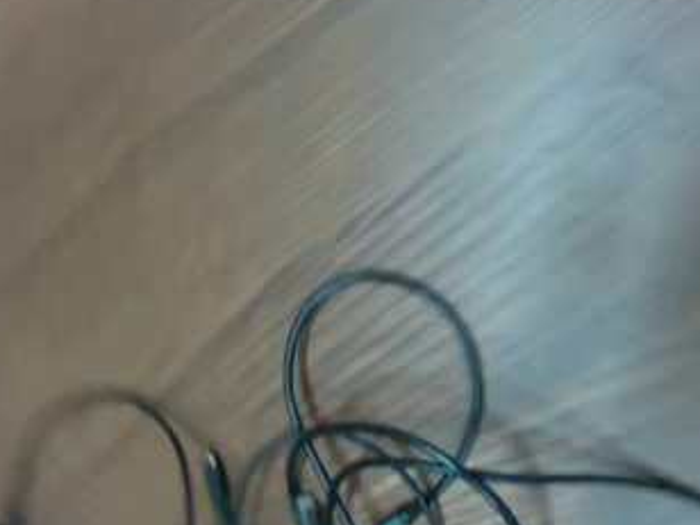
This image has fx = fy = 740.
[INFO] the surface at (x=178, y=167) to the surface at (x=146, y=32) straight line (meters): 0.071
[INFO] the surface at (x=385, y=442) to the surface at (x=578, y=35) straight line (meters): 0.213
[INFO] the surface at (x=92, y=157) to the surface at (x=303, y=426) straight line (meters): 0.188
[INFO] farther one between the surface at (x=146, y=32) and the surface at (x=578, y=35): surface at (x=146, y=32)
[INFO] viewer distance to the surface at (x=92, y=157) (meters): 0.420
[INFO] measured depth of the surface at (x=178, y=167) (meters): 0.399
